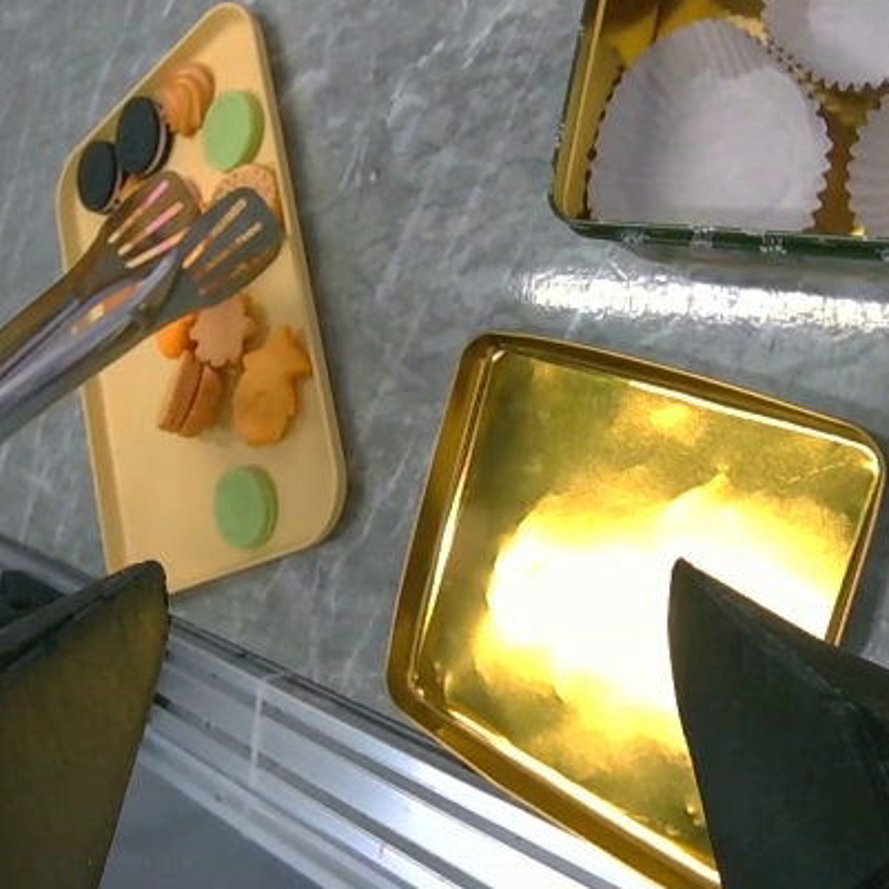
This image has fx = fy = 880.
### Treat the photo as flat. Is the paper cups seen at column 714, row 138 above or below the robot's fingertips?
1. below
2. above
2.

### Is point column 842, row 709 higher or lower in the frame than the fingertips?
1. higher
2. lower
2.

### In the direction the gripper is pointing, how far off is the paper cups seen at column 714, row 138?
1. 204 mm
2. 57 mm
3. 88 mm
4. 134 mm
1.

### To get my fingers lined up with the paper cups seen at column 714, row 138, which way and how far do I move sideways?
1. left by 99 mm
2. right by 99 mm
2.

